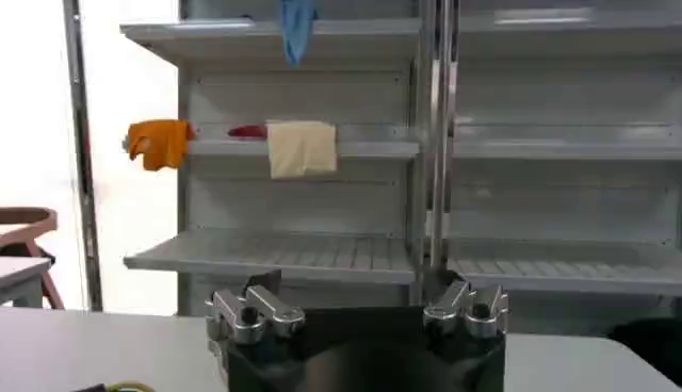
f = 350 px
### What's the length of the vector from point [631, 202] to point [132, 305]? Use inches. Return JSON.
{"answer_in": 89.4}

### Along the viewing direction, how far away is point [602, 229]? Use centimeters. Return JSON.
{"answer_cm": 128.9}

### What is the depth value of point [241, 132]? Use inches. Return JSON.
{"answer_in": 44.9}

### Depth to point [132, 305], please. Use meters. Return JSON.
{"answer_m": 1.814}

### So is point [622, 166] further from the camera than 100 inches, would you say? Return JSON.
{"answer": false}

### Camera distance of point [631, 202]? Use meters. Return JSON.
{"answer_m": 1.267}

